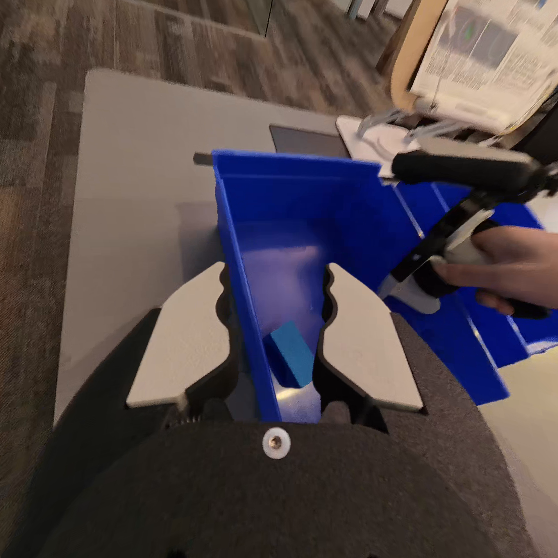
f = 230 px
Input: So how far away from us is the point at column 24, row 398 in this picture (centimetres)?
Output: 70.2 centimetres.
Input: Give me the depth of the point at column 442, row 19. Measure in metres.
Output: 0.278 metres.
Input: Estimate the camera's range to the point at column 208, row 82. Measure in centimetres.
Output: 160.4 centimetres.
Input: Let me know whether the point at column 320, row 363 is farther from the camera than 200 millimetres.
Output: No.
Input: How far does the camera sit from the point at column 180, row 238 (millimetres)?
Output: 281 millimetres.
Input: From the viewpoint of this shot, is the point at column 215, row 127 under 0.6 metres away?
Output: Yes.
